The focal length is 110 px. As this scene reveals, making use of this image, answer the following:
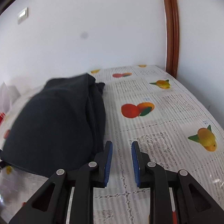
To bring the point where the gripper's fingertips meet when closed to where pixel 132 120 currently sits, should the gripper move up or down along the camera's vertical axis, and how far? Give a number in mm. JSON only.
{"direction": "up", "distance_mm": 24}

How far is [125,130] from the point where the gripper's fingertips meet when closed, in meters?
0.083

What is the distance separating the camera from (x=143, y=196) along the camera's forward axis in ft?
0.357

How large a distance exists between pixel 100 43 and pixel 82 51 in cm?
9.9

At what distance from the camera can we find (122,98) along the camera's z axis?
0.298m

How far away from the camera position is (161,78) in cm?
37.4

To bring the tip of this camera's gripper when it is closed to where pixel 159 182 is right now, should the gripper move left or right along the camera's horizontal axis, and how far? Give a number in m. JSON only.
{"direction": "right", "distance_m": 0.017}

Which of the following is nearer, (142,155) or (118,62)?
(142,155)

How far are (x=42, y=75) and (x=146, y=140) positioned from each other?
0.634 metres

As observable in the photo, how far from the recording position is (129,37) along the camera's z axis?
43.5 cm

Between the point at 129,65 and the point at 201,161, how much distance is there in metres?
0.539

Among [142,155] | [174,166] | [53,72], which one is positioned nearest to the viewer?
[142,155]

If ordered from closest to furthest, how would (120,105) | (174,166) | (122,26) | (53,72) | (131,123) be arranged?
(174,166) → (131,123) → (120,105) → (122,26) → (53,72)

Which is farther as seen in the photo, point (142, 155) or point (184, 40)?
point (184, 40)

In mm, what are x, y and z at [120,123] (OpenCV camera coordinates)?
(17, 25, 226)

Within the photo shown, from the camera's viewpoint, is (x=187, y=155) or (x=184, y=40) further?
(x=184, y=40)

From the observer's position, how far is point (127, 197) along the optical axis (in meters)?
0.112

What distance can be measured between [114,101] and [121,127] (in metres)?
0.095

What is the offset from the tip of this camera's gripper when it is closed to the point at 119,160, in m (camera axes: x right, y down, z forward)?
(-0.002, 0.038, 0.035)

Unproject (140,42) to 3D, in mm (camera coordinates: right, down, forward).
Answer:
(139, -366, 451)

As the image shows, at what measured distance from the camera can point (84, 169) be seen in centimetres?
6.8

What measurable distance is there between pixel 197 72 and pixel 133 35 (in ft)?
1.163

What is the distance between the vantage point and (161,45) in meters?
0.457

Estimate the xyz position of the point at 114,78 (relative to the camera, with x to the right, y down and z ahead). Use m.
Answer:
(0.007, -0.132, 0.413)

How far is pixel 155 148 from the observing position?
167 mm

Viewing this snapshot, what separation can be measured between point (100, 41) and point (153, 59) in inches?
11.89

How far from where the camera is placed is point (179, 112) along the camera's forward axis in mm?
224
